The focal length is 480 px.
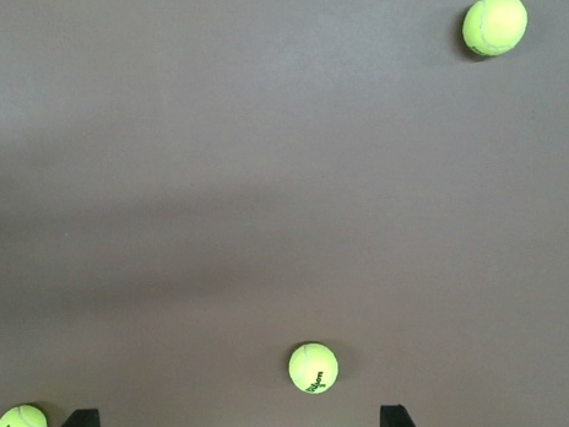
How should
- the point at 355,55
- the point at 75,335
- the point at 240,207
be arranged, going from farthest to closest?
1. the point at 75,335
2. the point at 240,207
3. the point at 355,55

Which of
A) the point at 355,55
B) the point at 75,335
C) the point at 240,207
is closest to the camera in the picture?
the point at 355,55

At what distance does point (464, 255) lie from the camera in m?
0.653

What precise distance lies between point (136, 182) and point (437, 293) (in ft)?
1.446

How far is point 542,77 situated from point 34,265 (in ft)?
2.354

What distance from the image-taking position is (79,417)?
0.137 m

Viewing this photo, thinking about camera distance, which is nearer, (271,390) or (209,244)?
(209,244)

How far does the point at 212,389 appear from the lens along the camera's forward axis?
69.9 cm

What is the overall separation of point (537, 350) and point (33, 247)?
736 mm

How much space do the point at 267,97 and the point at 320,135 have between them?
0.082m

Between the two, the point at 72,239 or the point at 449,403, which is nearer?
the point at 72,239

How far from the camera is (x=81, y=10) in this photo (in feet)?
1.921

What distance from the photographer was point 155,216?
64.1 cm

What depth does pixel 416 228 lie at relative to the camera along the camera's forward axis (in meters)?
0.645

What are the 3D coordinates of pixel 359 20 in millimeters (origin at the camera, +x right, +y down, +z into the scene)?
(91, -233, 588)

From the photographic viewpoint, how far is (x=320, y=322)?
675 mm

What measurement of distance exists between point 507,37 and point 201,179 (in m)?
0.398

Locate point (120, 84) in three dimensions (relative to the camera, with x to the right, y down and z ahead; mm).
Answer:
(-208, -164, 604)

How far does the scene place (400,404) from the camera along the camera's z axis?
2.307 ft

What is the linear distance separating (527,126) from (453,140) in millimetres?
95

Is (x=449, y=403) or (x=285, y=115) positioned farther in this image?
(x=449, y=403)

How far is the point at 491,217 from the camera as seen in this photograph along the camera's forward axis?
2.104ft

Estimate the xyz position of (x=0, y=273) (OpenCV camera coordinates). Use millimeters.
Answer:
(-406, 85, 660)
